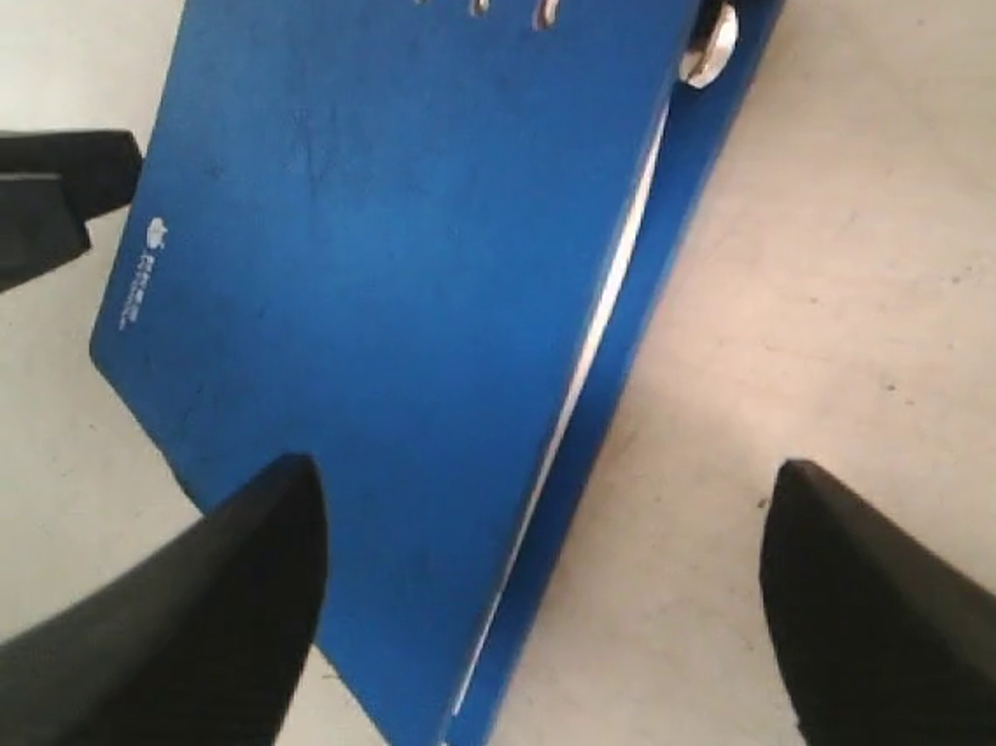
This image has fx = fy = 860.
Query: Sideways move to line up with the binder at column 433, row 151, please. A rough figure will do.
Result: Left 1in.
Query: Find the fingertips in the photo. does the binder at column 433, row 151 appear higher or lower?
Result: Higher.
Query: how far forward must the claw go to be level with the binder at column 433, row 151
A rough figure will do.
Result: 3in.
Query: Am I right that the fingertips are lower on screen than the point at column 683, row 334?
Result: Yes.
